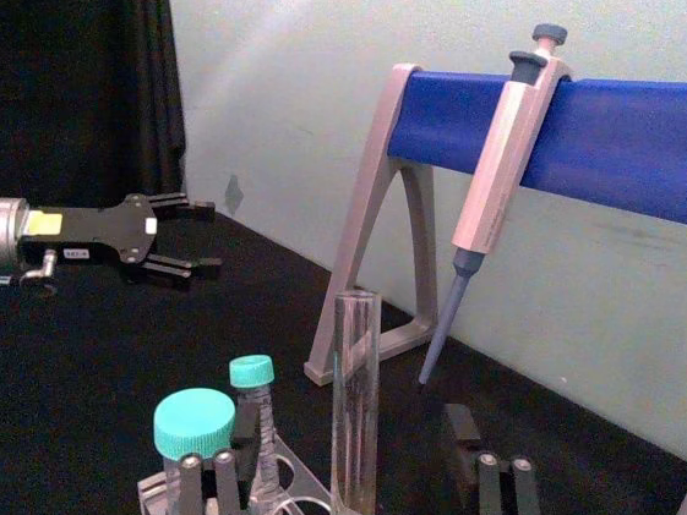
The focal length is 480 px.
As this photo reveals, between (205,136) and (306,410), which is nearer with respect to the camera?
(306,410)

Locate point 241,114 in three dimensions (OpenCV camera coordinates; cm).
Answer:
(-17.0, -23.9, 80.6)

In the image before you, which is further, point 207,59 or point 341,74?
point 207,59

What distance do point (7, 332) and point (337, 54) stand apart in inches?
19.32

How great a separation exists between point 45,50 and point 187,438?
905 mm

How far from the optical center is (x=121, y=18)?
899mm

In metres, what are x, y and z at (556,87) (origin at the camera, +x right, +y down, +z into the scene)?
(0.128, -0.102, 0.294)

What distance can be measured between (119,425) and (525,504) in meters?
0.343

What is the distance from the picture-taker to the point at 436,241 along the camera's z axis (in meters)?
0.531

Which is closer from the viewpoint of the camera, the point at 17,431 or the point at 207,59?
the point at 17,431

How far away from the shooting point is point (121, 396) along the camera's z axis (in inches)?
15.94

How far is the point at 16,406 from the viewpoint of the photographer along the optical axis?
1.268 feet

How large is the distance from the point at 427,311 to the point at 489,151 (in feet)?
0.851

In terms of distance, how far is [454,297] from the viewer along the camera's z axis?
320mm

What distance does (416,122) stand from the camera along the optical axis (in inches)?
14.70

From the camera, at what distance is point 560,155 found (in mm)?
289

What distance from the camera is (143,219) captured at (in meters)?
0.403

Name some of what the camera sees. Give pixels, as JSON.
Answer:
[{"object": "tube", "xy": [354, 390]}]
